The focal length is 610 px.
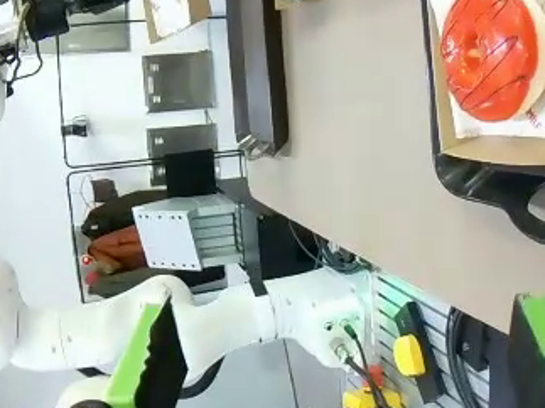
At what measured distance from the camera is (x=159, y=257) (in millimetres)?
2314

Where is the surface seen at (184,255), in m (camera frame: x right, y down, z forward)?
(-0.322, 0.190, 2.233)

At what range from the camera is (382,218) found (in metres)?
0.637

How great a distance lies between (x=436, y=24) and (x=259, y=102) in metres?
0.643

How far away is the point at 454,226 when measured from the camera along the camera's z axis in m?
0.500

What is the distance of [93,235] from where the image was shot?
158.13 inches

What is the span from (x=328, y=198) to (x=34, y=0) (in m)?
0.442

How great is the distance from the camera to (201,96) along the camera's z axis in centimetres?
439.7

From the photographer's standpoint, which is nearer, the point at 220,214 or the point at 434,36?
the point at 434,36

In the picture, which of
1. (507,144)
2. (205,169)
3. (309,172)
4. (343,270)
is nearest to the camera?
(507,144)

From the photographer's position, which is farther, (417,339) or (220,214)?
(220,214)

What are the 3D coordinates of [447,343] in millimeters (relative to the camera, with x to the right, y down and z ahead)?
(229, 188, 778)

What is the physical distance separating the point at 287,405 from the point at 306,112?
4.024 m

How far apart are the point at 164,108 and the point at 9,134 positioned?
3.761ft

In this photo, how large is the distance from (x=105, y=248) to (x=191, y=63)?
145.4 cm

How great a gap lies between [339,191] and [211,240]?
150.1cm

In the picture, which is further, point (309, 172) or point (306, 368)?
point (306, 368)

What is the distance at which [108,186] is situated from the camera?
169.36 inches

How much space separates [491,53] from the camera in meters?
0.353

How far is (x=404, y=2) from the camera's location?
528 mm

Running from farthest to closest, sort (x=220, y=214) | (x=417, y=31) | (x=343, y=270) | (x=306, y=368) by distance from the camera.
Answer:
(x=306, y=368)
(x=220, y=214)
(x=343, y=270)
(x=417, y=31)

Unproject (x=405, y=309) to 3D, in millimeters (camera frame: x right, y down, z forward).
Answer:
(199, 162, 907)

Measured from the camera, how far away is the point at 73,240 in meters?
4.286
